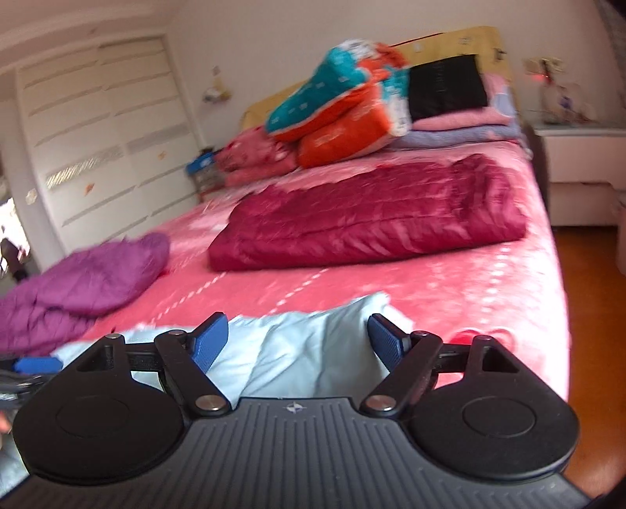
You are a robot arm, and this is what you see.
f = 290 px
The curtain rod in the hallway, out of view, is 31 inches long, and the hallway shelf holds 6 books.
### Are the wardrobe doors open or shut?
Shut

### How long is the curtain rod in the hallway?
31 inches

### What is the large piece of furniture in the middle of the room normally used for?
Sleeping on

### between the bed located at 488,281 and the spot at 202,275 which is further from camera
The spot at 202,275.

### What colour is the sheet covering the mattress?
The sheet is pink.

